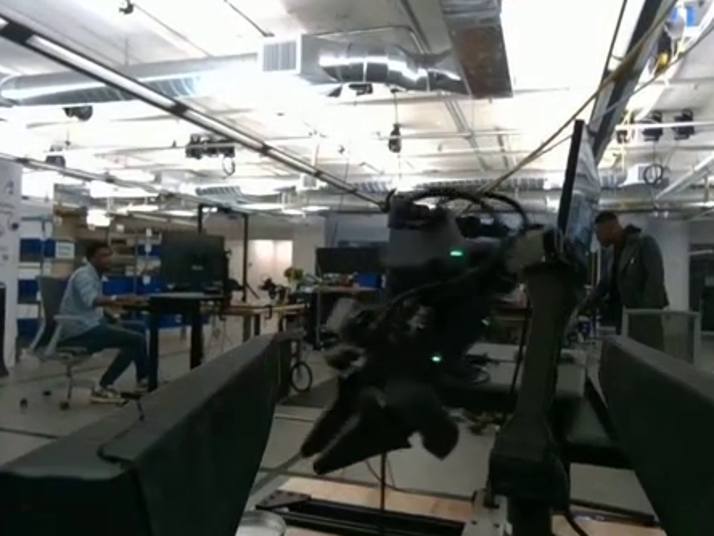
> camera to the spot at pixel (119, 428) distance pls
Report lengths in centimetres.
6.8 cm from the camera.
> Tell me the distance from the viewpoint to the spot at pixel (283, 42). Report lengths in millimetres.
Roughly 3674 mm.
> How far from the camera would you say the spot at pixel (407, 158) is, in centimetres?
Looks like 563.8 cm.
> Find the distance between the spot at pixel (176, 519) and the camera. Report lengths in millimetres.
69 mm or so.
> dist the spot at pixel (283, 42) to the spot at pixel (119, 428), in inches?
Best guess: 156.4 in.
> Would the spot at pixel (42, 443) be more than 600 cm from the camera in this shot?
no
